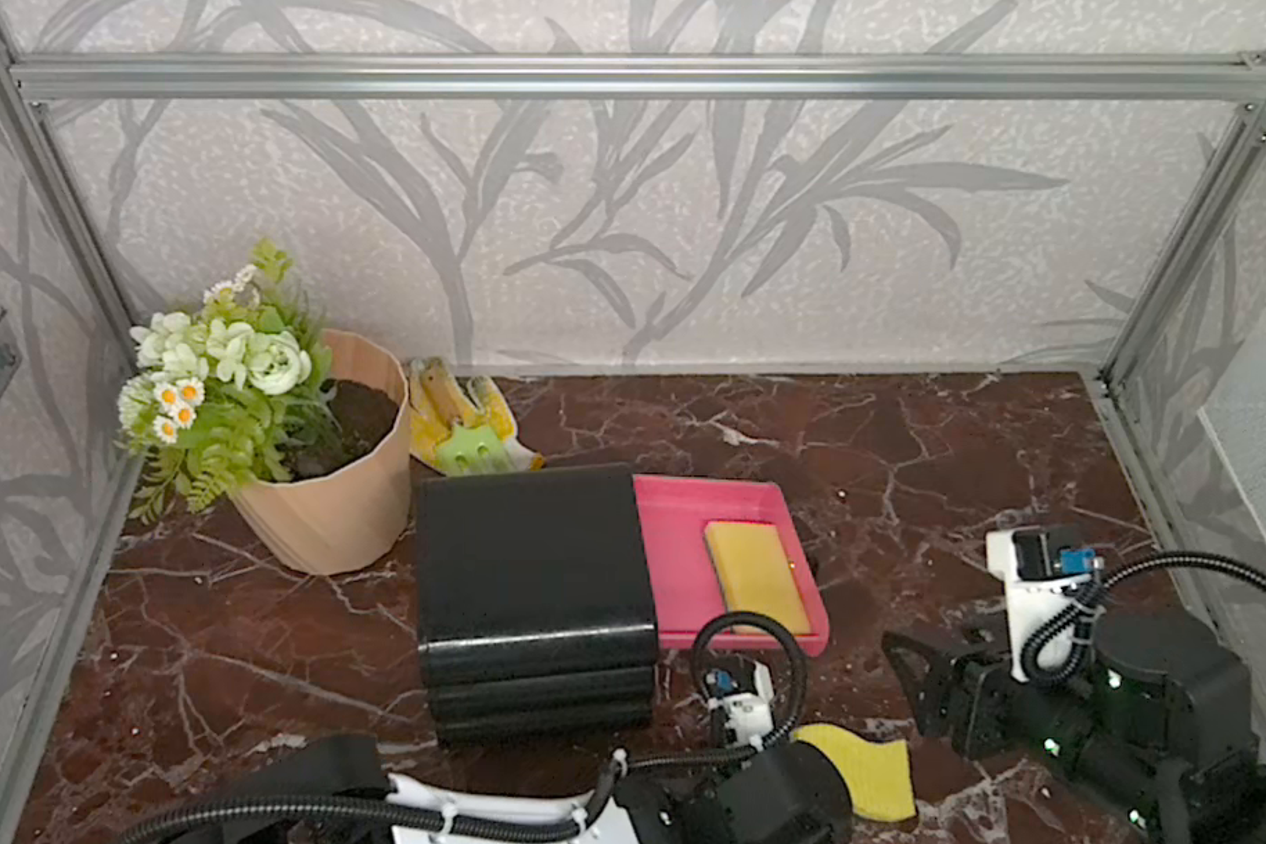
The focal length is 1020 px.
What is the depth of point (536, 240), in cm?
113.7
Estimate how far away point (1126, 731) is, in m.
0.530
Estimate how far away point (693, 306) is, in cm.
120.9
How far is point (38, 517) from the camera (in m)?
1.053
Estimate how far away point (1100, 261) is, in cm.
115.4
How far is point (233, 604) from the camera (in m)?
1.032
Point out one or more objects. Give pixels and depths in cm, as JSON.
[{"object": "beige flower pot", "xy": [334, 516], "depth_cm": 94.3}, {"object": "green white artificial flowers", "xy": [218, 390], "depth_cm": 81.4}]
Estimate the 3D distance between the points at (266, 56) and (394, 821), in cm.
76.2
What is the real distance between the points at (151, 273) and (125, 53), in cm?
27.3
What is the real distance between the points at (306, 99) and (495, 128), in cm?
18.5
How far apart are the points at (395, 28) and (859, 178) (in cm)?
49.3
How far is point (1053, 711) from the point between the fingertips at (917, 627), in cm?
13.1
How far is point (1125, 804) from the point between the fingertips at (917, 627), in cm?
18.9
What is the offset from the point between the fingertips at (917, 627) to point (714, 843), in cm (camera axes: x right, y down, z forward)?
-15.4, 12.0, -8.6
